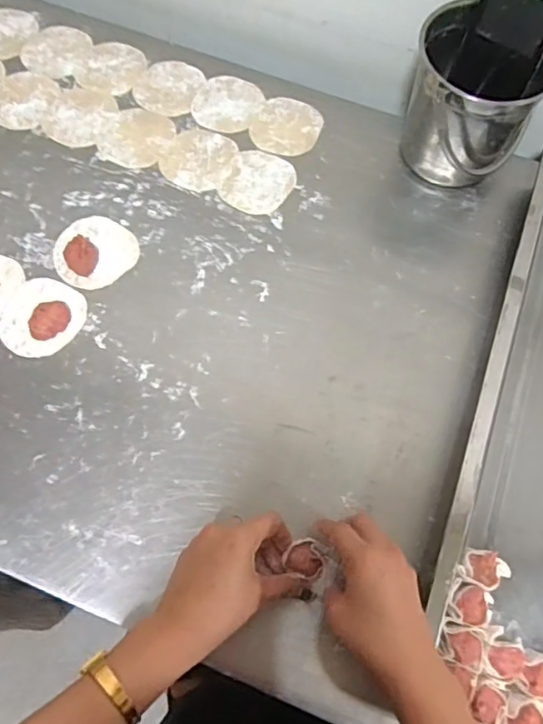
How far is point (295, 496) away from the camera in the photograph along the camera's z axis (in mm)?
502

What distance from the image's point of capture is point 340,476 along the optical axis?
0.514 metres

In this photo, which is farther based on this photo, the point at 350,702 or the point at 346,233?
the point at 346,233

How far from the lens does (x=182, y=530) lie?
1.611 feet

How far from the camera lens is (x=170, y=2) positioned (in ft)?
2.228

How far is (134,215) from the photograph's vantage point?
1.995 feet

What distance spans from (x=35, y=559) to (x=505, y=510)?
41.1 cm

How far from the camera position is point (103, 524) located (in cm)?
49.5

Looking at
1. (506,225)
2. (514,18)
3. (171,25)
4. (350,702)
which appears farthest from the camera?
(171,25)

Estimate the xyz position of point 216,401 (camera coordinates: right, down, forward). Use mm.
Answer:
(-52, 37, 535)

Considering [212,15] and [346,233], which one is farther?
[212,15]

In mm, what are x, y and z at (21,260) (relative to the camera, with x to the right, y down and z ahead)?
(-257, -105, 582)

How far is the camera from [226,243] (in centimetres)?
59.7

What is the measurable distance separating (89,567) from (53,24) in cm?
63.8

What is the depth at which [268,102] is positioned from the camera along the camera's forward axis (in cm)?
66.4

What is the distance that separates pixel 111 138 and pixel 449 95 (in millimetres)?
366

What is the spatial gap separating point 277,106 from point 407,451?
16.65 inches

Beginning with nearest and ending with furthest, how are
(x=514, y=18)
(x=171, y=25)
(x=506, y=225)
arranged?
(x=514, y=18), (x=506, y=225), (x=171, y=25)

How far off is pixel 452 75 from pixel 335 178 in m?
0.158

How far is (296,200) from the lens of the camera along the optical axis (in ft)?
2.031

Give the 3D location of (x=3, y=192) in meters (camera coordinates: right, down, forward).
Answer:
(-0.292, -0.185, 0.618)

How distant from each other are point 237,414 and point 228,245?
185mm

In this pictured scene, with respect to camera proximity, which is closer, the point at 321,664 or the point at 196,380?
the point at 321,664
